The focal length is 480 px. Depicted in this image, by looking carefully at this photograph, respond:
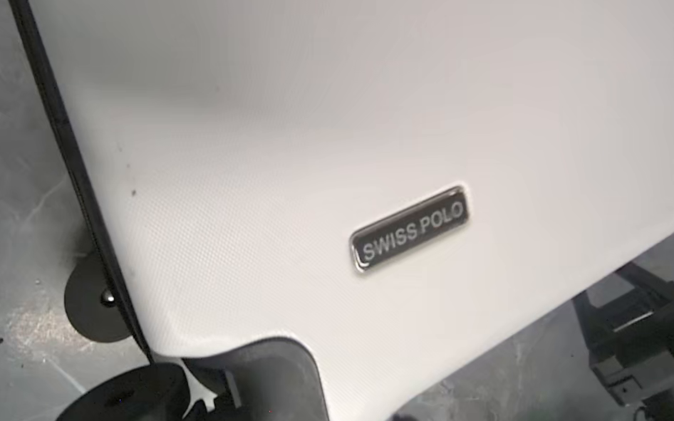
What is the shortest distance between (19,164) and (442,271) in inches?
11.12

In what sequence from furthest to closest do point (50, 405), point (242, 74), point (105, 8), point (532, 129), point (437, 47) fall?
1. point (50, 405)
2. point (532, 129)
3. point (437, 47)
4. point (242, 74)
5. point (105, 8)

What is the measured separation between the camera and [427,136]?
18.4cm

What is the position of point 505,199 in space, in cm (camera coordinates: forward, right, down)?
(20.9, 6.9, -0.5)

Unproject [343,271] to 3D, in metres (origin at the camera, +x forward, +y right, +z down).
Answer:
(0.177, 0.001, 0.020)

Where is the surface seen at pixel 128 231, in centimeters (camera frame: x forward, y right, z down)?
(14.1, -6.5, 0.6)

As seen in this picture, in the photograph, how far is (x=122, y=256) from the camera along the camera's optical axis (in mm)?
144

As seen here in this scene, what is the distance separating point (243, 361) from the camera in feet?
0.546

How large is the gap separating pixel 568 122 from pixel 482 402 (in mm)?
404

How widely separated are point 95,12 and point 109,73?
0.64 inches

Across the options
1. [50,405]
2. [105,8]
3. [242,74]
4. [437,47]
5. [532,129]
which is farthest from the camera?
[50,405]

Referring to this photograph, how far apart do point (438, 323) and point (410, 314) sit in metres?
0.015

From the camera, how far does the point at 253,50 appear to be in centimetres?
14.7

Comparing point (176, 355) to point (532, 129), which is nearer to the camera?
point (176, 355)

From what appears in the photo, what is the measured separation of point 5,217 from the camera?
0.303 metres

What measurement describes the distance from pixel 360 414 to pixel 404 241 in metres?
0.065

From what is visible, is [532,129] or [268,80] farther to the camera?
[532,129]

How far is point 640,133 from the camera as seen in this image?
24.4cm

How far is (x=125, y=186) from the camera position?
138mm

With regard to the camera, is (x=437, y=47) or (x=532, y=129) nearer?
(x=437, y=47)

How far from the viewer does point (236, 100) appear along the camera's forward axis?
148 millimetres

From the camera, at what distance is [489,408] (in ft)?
1.817

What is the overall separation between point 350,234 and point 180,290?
0.062 meters
